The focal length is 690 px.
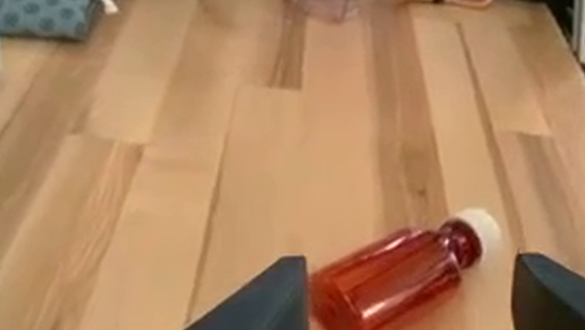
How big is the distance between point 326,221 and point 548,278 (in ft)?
0.934

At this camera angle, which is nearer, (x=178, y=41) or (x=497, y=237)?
(x=497, y=237)

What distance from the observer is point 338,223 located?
375 millimetres

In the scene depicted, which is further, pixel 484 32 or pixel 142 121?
pixel 484 32

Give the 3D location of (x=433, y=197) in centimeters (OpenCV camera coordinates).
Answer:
(8.5, 2.0, 40.2)

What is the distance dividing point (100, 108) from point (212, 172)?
0.088 metres

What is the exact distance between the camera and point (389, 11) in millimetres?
599

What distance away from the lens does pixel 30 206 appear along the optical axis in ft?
1.176

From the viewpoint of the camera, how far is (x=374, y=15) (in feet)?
1.924

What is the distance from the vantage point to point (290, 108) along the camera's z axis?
1.496 ft

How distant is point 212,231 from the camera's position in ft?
1.181

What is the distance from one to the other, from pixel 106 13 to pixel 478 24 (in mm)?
317

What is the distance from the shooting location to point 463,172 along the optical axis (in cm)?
42.7

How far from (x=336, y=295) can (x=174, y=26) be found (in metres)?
0.293

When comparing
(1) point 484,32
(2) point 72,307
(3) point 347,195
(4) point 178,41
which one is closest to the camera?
(2) point 72,307

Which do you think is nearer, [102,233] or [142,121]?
[102,233]

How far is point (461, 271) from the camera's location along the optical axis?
357mm

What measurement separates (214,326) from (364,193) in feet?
1.058

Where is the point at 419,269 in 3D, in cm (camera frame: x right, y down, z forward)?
(6.0, 4.9, 31.7)

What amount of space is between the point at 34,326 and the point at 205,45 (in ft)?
0.856

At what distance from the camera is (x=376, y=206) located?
15.37 inches

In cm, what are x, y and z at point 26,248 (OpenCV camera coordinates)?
(-12.5, 4.0, 33.7)

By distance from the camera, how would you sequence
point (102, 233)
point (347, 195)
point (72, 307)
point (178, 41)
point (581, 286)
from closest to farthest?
point (581, 286)
point (72, 307)
point (102, 233)
point (347, 195)
point (178, 41)
